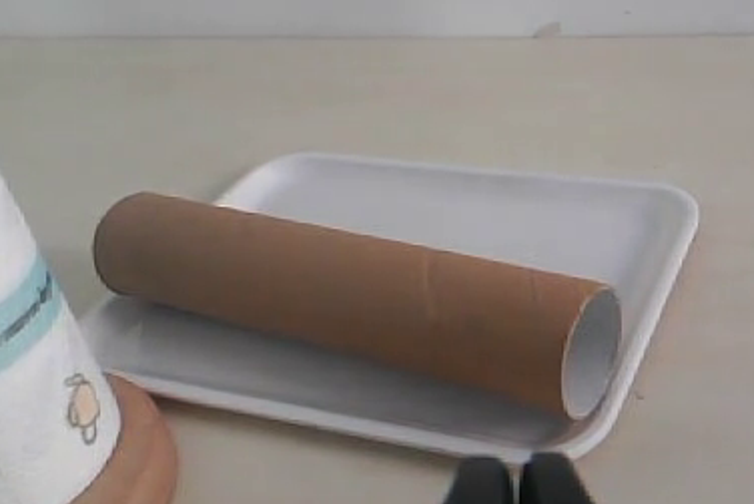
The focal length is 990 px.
Input: Test: the brown cardboard tube width greater than 6.5 cm? True or false?
Output: False.
Input: How far apart, point to point, are the brown cardboard tube at x=528, y=334 and the white tray at x=626, y=233?
Output: A string stretched from the brown cardboard tube at x=528, y=334 to the white tray at x=626, y=233 would measure 14.9 cm.
Input: Which one is closer up, the white tray or the paper towel roll at x=1, y=414?
Output: Comparing the white tray with the paper towel roll at x=1, y=414, the nearer to the camera is the paper towel roll.
